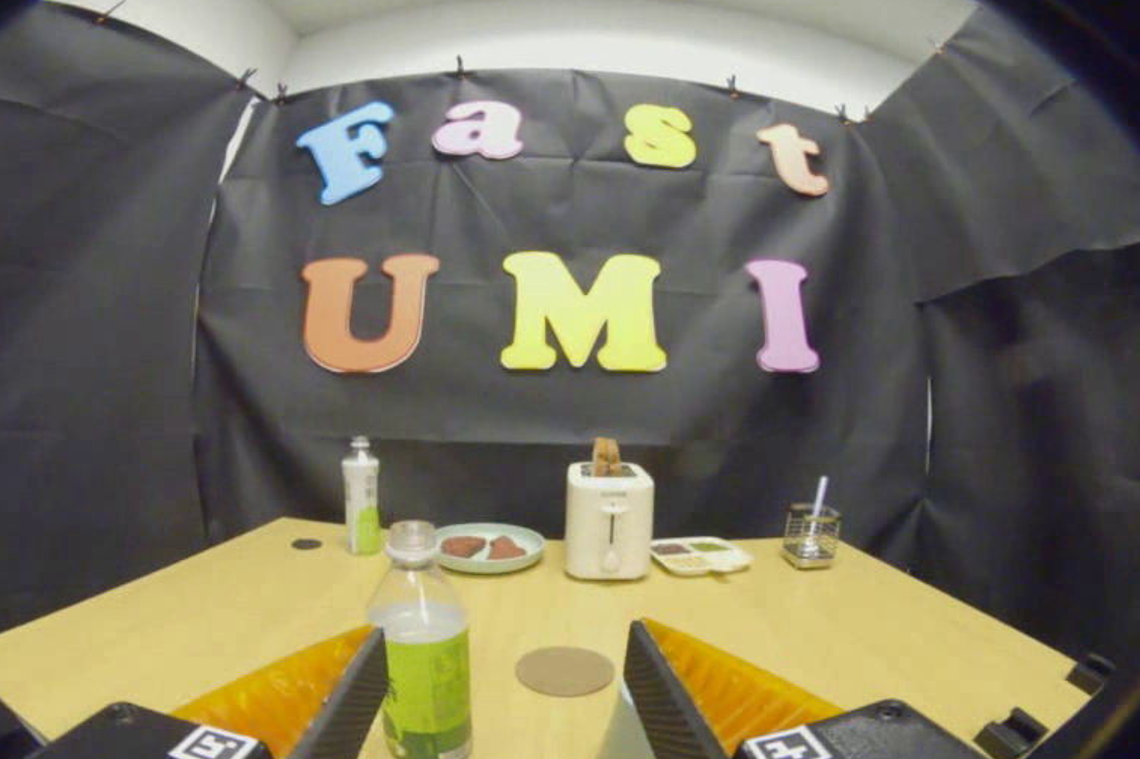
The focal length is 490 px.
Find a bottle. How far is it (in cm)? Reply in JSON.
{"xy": [417, 613], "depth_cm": 25.1}
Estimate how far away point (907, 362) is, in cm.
92.8
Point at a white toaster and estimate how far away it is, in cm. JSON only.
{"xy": [612, 500], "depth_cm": 68.5}
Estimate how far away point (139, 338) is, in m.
0.797
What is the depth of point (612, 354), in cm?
101.2
